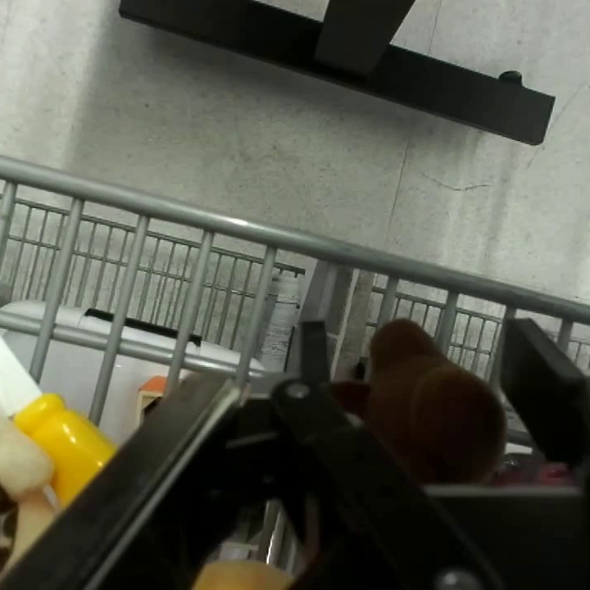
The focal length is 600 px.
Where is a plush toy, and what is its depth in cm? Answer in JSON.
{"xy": [428, 408], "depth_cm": 15.2}
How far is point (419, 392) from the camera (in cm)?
15.4
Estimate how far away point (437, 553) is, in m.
0.07
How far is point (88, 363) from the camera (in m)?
0.59
